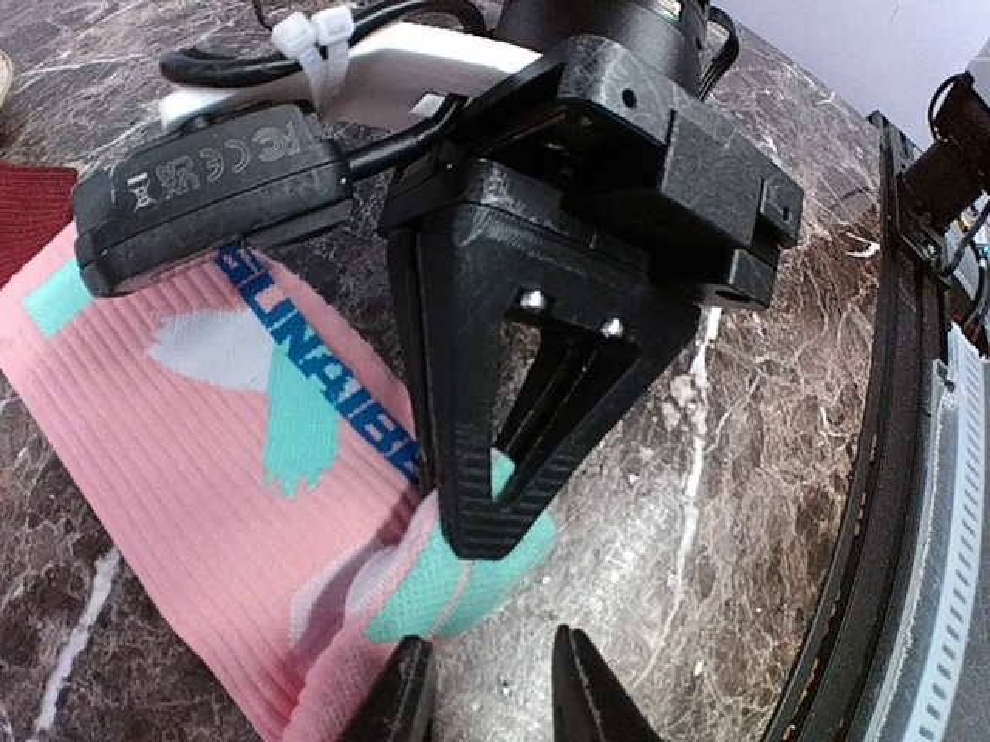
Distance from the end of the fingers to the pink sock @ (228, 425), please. Something like 91 mm.
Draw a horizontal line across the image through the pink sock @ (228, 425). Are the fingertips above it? No.
